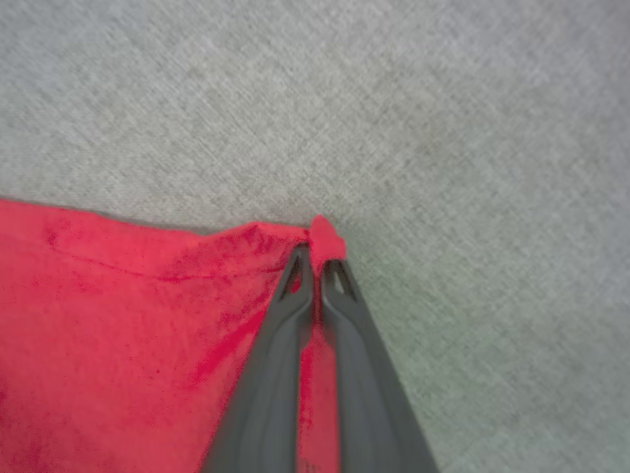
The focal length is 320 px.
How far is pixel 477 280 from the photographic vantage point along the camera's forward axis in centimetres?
10.7

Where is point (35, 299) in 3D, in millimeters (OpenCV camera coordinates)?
(-94, 21, 104)

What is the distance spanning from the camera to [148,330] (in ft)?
0.35

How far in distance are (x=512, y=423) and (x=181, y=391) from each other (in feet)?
0.39

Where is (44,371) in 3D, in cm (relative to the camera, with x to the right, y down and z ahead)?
(-9.5, 4.7, 10.8)

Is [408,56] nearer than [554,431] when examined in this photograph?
Yes

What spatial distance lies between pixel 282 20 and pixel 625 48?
11.3 centimetres

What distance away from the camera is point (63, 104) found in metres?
0.10

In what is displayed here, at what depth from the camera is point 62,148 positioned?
99 millimetres

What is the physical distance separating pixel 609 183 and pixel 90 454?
20.6cm

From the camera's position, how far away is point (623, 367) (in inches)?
4.52

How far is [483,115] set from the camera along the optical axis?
0.10m

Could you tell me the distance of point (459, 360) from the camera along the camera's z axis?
11.1 cm

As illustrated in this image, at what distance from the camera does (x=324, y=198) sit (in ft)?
0.33

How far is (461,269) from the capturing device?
10.6 cm

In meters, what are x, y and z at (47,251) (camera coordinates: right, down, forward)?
(-0.087, 0.005, 0.102)

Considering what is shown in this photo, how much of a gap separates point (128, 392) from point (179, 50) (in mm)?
114

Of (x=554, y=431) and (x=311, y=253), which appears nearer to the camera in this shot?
(x=311, y=253)

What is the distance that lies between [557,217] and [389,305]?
0.206 feet

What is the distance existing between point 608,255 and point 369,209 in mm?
85
